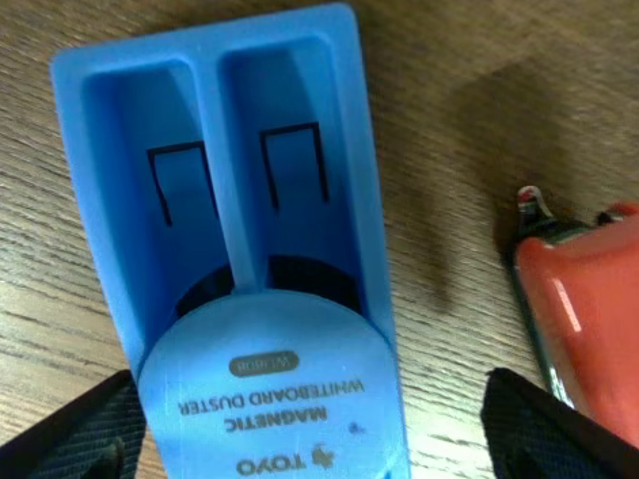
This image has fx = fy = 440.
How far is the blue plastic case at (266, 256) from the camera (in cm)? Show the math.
Physical span ≈ 5.0 cm
Edge pixels: (101, 281), (382, 239)
Span in the image = √((382 − 101)² + (281 − 239)²) = 284 px
Depth = focal length × physical span ÷ span in the image = 440 × 5.0 ÷ 284 = 7.7 cm
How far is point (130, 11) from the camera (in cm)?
8.7
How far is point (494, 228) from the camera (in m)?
0.10
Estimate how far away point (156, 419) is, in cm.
8.5
